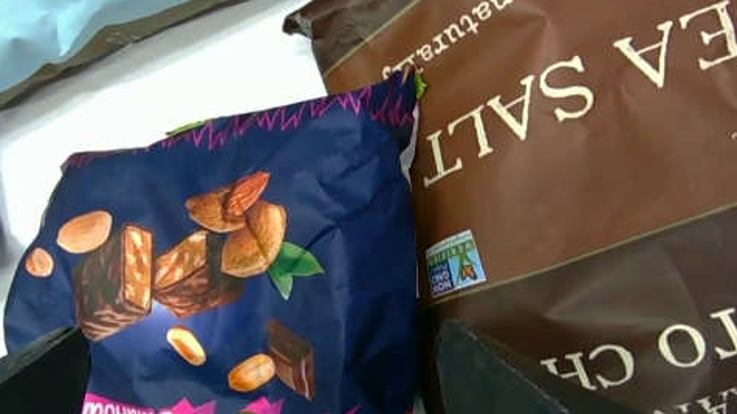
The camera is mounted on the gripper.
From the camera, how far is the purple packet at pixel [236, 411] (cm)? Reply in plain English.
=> The purple packet at pixel [236, 411] sits about 21.4 centimetres away.
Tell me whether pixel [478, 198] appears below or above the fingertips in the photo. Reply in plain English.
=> In the photo, pixel [478, 198] is above the fingertips.
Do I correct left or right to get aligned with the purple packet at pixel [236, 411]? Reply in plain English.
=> Hmm, left.
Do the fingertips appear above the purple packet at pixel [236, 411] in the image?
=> Yes.
